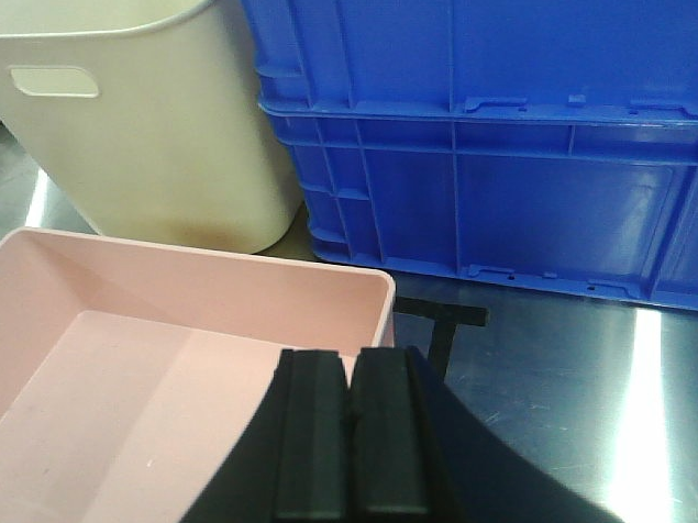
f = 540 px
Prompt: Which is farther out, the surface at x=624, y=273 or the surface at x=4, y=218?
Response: The surface at x=4, y=218.

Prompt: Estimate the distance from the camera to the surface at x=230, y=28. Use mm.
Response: 368 mm.

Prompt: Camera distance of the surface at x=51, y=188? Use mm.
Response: 651 mm.

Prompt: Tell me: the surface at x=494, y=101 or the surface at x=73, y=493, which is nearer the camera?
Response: The surface at x=494, y=101.

